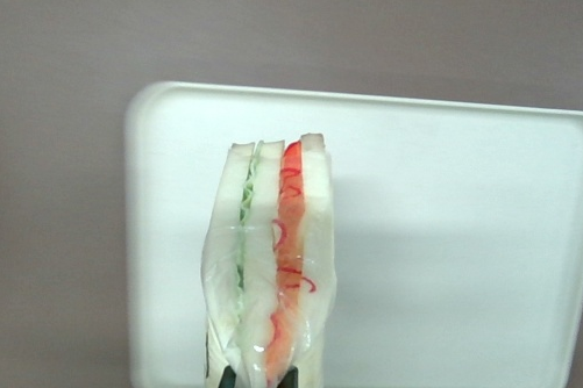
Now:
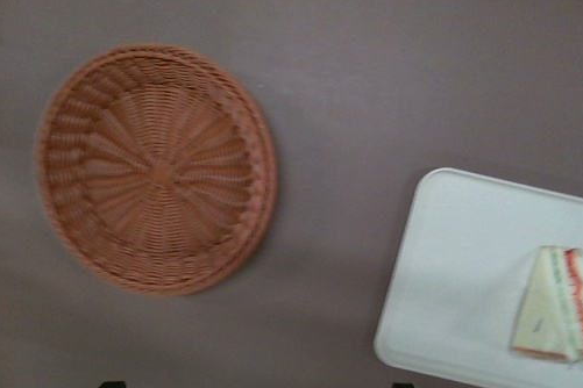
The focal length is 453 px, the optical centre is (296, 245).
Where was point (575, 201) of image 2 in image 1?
[388, 105]
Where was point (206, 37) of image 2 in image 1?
out of view
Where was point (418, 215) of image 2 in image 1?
[151, 169]
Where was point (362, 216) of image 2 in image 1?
[64, 187]
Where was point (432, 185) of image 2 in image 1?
[160, 116]
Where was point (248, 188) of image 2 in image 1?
out of view
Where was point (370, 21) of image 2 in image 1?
out of view
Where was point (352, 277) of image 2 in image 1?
[77, 286]
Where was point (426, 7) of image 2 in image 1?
out of view
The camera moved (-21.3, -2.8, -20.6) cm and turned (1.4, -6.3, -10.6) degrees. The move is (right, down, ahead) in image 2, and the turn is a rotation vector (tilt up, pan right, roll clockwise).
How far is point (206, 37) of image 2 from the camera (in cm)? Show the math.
Same point in image 1: out of view, so can't triangulate
Estimated depth ≈ 54.5 cm
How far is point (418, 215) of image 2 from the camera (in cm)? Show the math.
Same point in image 1: (151, 169)
Lens distortion: small
With the camera's turn undone = (151, 169) rotated by (-1.4, 6.3, 10.6) degrees = (219, 162)
Disparity in x = 219 - 418 = -199 px
Pixels from centre = 219 - 296 = -77 px
Depth = (focal length · move right - pixels from centre · move ahead) / disparity = (453 · (-21.3) - (-77) · (-20.6)) / (-199) = (-9648.9 - 1586.2) / (-199) = -11235.1 / (-199) = 56.5 cm
